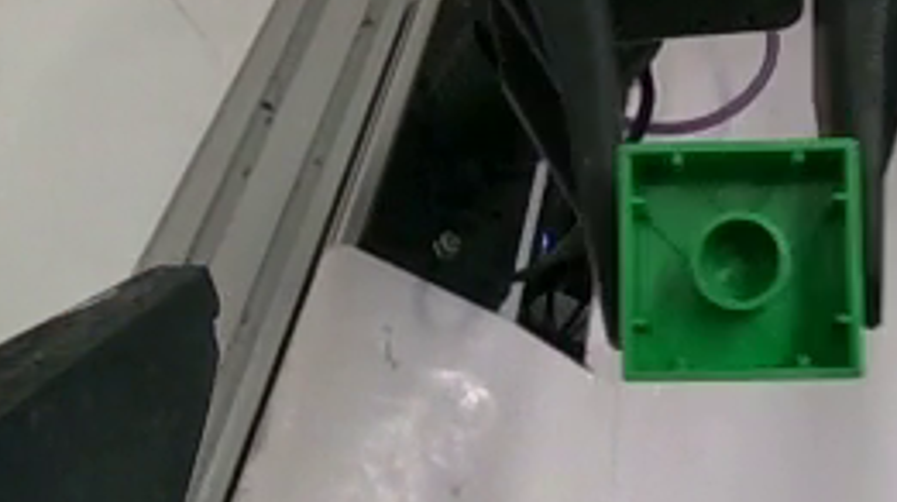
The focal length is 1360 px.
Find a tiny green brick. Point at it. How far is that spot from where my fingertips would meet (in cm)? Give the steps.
Where the fingertips would meet: pixel (570, 308), depth ~ 14.9 cm
Tiny green brick: pixel (737, 232), depth ~ 18.5 cm
Ahead = object depth - fingertip depth = 18.5 - 14.9 = 3.6 cm
Right of the fingertips ~ 2.1 cm
Down from the fingertips ~ -0.6 cm
Distance = sqrt(ahead**2 + right**2 + down**2) = sqrt(3.6**2 + 2.1**2 + (-0.6)**2) = 4.2 cm
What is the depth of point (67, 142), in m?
0.539
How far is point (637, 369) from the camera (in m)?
0.183
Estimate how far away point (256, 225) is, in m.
0.566
